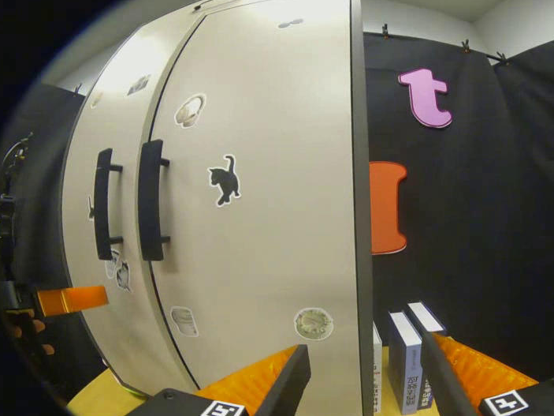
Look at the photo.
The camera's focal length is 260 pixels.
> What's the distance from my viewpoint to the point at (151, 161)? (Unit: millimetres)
229 millimetres from the camera.
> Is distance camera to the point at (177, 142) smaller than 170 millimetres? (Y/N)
N
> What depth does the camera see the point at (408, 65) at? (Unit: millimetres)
Around 708 millimetres.
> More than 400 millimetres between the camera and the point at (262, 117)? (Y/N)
N
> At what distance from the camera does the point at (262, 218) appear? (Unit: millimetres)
249 millimetres or so.
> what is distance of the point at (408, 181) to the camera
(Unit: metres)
I'd estimate 0.688 metres.
